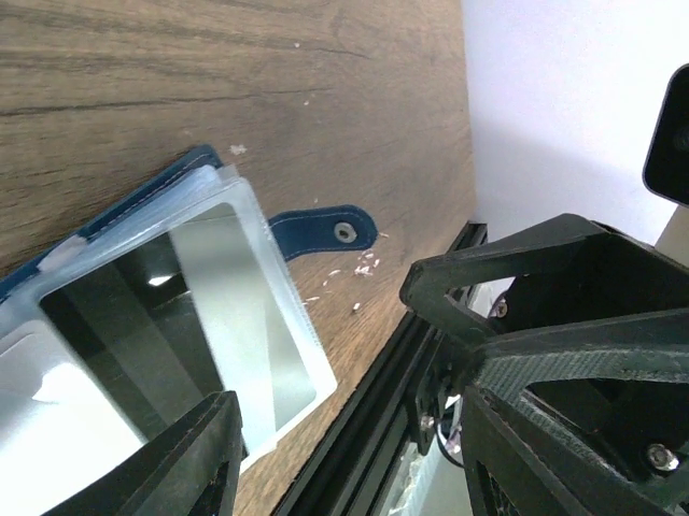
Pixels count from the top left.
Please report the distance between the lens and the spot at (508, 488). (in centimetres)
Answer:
Estimated at 6.8 centimetres.
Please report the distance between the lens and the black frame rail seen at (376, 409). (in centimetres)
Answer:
29.8 centimetres or so.
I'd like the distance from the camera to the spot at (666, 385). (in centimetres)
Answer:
I'd say 11.4 centimetres.
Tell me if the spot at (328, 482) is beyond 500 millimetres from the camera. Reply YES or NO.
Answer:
NO
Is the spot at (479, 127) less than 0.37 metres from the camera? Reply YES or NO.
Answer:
NO
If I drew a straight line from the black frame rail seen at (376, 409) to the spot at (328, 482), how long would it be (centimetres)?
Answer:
7.0 centimetres or so.
